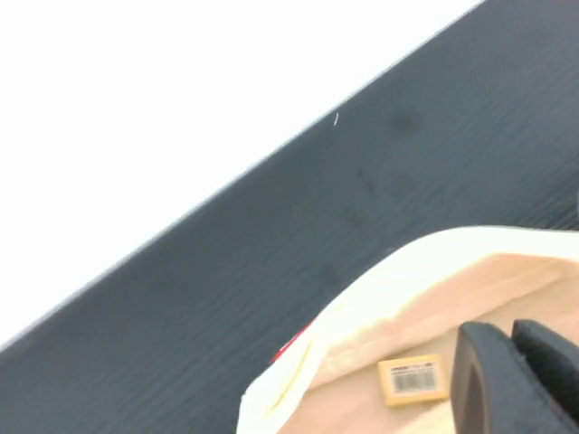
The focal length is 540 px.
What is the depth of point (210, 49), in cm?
29.3
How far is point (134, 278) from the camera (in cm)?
34.2
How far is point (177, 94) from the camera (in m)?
0.30
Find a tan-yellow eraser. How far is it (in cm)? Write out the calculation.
Position in the image: (413, 378)
Opposite edges: (410, 357), (417, 403)
Span in pixels = √((417 − 410)² + (403 − 357)²) = 47 px
Real span ≈ 2.2 cm
Distance = focal length × real span ÷ span in pixels = 540 × 2.2 ÷ 47 = 25.3 cm
